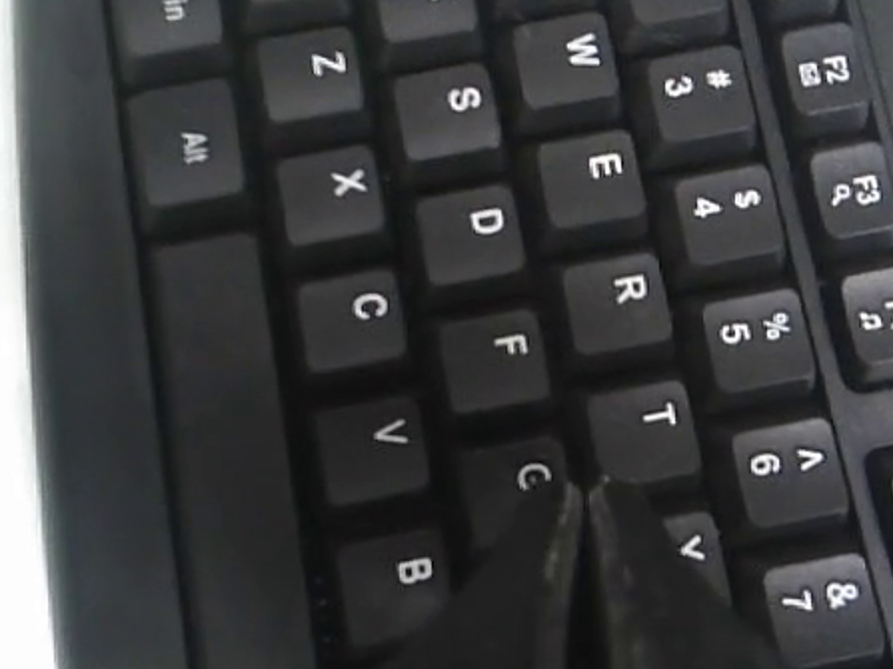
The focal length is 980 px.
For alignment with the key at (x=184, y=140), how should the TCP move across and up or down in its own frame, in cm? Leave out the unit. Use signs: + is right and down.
-5.8, -4.9
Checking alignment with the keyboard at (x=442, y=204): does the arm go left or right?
left
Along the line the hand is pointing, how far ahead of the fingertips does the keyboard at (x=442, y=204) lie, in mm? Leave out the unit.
41
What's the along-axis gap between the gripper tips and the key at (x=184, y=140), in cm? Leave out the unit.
4.7
